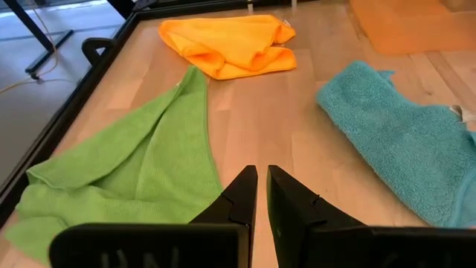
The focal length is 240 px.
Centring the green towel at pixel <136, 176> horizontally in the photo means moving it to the right.
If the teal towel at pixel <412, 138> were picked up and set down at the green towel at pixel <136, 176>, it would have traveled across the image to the left.
